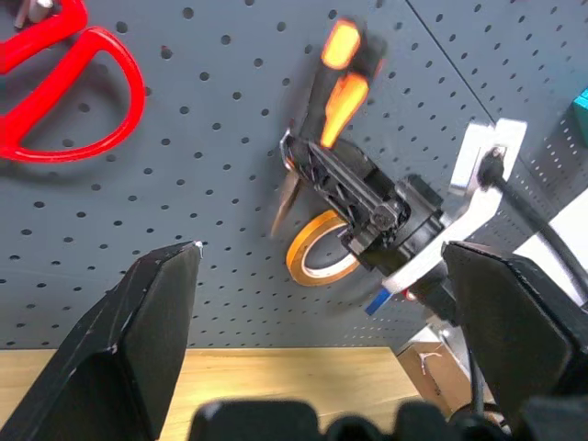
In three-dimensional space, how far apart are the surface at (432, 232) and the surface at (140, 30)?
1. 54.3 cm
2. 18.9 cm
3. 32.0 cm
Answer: 2. 18.9 cm
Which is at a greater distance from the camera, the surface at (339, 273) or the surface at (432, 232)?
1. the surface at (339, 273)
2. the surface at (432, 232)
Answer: 1. the surface at (339, 273)
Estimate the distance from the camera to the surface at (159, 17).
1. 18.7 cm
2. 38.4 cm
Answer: 1. 18.7 cm
